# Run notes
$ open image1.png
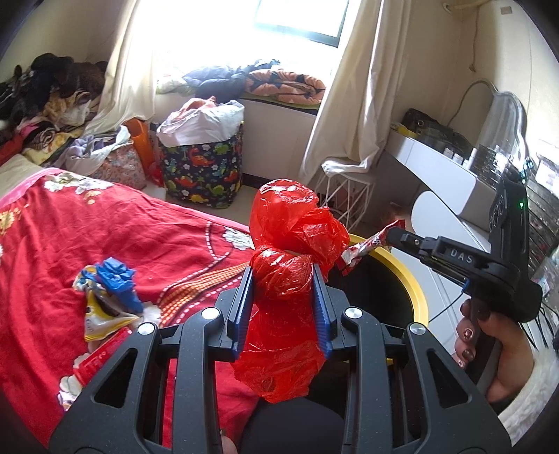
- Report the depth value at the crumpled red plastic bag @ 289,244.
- 5.0 inches
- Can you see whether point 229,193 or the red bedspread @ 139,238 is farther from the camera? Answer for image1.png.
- point 229,193
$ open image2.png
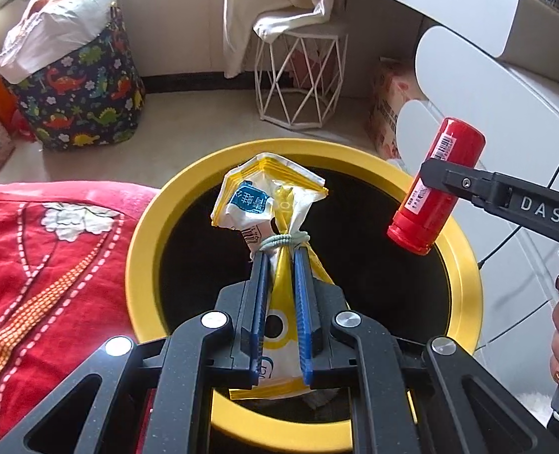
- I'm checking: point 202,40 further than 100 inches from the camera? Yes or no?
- no
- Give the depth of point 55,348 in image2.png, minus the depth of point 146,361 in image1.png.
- 4.7 inches
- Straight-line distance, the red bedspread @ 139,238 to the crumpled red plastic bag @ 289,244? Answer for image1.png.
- 11.5 inches
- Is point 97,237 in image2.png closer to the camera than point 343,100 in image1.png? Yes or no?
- yes
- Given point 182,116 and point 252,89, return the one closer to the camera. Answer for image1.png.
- point 182,116
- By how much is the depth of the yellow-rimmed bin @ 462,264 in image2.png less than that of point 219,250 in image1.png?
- 4.2 inches
